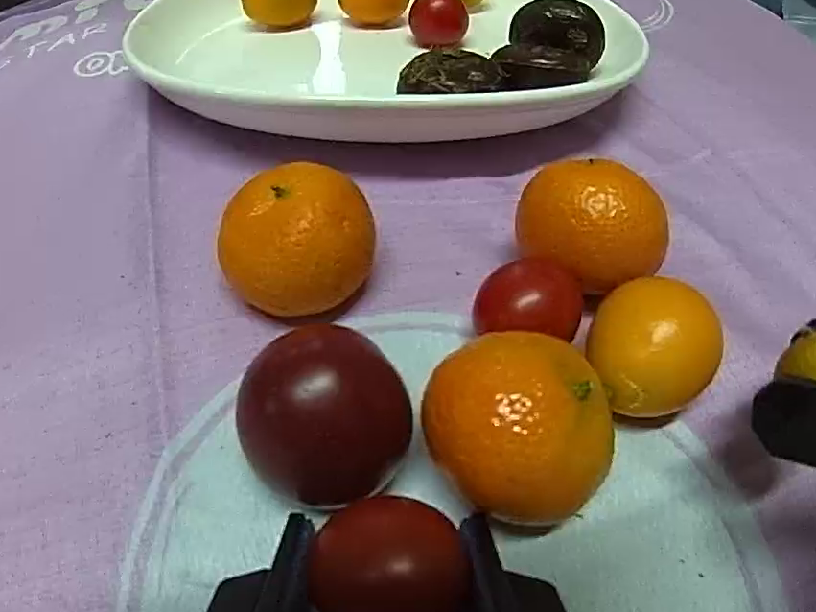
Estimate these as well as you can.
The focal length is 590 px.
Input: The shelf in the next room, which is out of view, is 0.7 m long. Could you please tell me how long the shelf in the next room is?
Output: The shelf in the next room is 0.7 m long.
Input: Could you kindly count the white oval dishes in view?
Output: There is one white oval dish in view.
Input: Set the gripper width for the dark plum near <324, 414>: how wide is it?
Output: ~3.6 cm
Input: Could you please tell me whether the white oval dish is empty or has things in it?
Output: The white oval dish has several things in it.
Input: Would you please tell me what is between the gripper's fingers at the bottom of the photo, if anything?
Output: A round, dark red item that looks like a small tomato is between the gripper's fingers.
